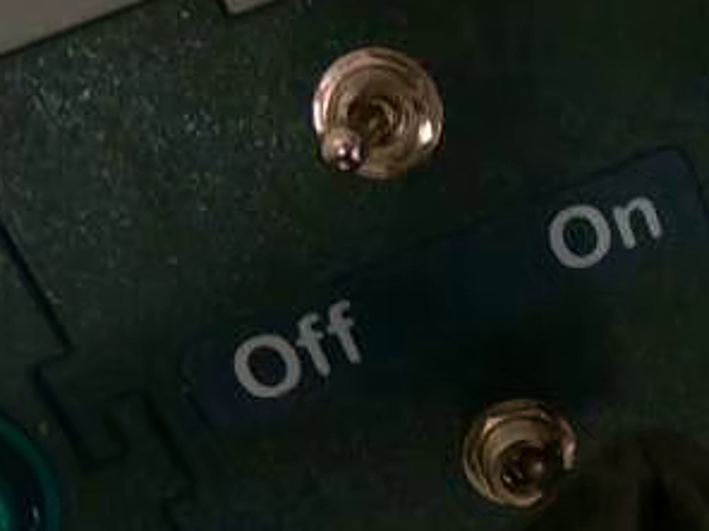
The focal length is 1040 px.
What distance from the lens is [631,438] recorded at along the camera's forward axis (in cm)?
13.0

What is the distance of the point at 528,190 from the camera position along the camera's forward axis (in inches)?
5.72

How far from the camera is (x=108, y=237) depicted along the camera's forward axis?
146 millimetres

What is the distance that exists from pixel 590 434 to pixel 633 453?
0.03m

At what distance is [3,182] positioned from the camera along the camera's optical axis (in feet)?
0.47

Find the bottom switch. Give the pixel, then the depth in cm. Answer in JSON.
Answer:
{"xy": [518, 453], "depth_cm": 15.3}

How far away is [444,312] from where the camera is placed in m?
0.15

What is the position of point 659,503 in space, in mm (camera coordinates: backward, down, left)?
(-117, 28, -36)

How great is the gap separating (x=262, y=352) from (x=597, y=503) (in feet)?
0.19

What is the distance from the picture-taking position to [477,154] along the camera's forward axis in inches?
5.67

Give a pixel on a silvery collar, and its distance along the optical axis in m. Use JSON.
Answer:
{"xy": [374, 116], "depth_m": 0.142}

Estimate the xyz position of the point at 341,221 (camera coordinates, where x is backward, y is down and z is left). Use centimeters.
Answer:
(-14.6, -0.6, 0.1)

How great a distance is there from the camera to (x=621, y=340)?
0.15 meters

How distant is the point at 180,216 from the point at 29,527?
4.8cm

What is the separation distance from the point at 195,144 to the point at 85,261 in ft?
0.07

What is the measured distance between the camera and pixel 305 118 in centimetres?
14.3
